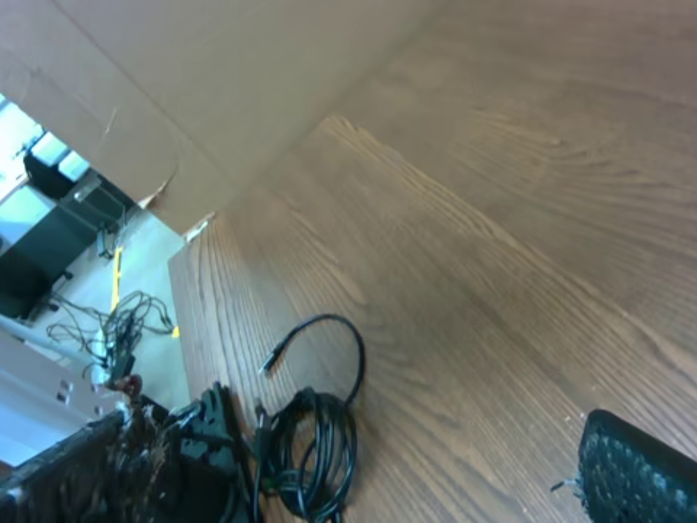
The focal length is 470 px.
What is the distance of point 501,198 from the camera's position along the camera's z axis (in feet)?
1.71

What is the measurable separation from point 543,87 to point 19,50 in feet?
2.39

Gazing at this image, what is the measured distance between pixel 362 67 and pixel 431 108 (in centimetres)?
24.9

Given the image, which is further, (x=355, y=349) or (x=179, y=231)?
(x=179, y=231)

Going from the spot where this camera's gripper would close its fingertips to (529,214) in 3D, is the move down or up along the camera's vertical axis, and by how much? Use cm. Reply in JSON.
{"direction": "up", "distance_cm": 8.4}

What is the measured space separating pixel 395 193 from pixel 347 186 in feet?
0.35

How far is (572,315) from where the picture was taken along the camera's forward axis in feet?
1.29

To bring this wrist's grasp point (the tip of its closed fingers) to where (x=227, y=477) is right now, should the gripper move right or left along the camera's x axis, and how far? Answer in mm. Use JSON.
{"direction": "left", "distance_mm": 120}

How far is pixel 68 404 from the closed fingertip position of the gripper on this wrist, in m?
0.31

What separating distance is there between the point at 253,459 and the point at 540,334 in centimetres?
31.5

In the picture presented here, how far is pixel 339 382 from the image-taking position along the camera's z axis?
1.645 feet

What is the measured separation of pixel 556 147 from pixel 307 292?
0.35m

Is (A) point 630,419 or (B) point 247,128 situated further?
(B) point 247,128

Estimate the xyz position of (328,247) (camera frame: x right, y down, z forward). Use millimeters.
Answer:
(-26, -19, 653)

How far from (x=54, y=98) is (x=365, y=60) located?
0.52 meters

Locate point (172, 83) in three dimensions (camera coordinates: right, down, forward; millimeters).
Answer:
(-288, -292, 783)

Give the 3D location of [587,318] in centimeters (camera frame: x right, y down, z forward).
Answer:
(20.1, 4.8, 38.4)

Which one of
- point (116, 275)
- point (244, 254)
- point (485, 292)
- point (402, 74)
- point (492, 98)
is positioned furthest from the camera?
point (116, 275)

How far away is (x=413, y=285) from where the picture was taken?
521 mm

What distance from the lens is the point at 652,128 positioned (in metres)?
0.46

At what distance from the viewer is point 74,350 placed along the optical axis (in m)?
3.05

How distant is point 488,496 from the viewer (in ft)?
1.15

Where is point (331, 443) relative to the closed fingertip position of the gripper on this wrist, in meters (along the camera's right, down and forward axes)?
(-0.019, 0.128, 0.327)

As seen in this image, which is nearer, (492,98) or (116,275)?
(492,98)

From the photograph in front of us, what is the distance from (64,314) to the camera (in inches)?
136.96

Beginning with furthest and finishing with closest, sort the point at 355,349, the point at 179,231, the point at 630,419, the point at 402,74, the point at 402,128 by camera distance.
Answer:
the point at 179,231 → the point at 402,74 → the point at 402,128 → the point at 355,349 → the point at 630,419

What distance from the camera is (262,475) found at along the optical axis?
46.5 centimetres
